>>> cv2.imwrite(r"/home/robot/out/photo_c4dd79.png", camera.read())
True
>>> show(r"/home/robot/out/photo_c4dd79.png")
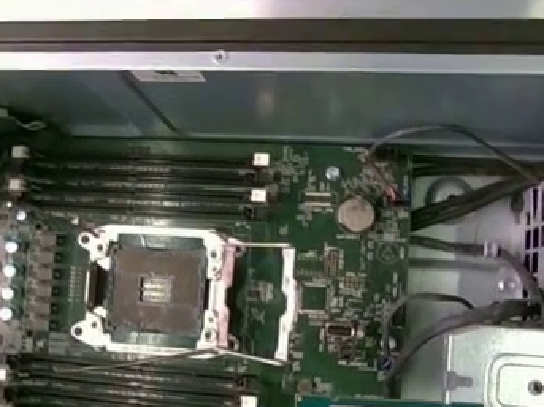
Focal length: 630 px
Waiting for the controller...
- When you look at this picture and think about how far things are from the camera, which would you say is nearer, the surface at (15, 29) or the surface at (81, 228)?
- the surface at (15, 29)
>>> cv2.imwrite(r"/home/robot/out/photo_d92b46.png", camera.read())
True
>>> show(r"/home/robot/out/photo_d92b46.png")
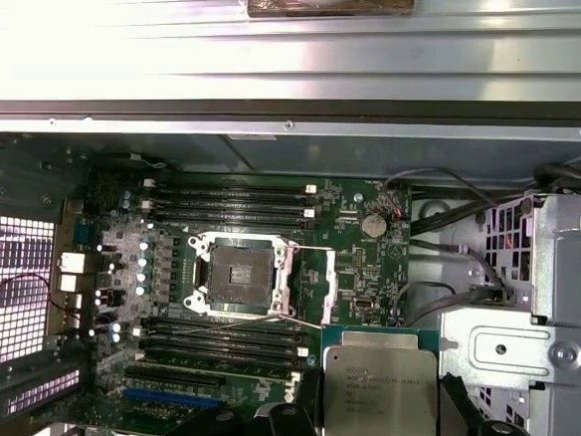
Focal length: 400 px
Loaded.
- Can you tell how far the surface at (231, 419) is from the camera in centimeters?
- 10.2 cm
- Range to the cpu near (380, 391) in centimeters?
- 13.8 cm
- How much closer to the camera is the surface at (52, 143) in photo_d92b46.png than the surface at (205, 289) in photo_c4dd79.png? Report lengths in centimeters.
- 7.5 cm
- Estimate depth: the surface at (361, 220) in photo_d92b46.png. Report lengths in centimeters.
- 33.2 cm
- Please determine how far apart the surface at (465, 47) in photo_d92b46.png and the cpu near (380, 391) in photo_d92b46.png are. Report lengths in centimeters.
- 32.5 cm
